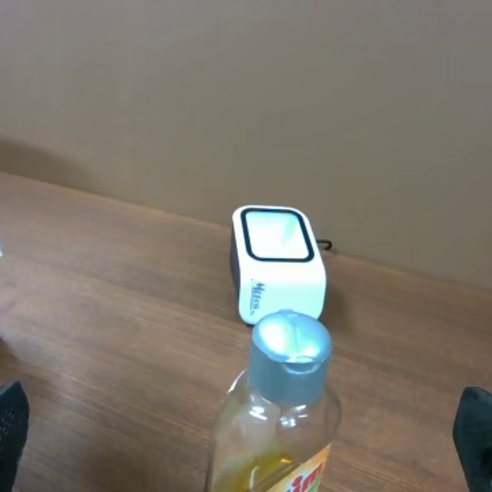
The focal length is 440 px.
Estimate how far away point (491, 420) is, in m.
0.082
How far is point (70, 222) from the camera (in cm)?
64.1
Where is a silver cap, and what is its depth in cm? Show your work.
Location: (290, 356)
Edge pixels: (285, 403), (295, 312)
Apparent size = sqrt((295 - 285)**2 + (403 - 312)**2) = 92 px
Physical size ~ 3.5 cm
Depth = focal length * physical size / apparent size = 440 * 3.5 / 92 = 16.7 cm
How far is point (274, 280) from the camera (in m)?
0.440
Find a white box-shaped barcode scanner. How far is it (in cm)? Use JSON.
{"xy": [278, 268], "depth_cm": 44.5}
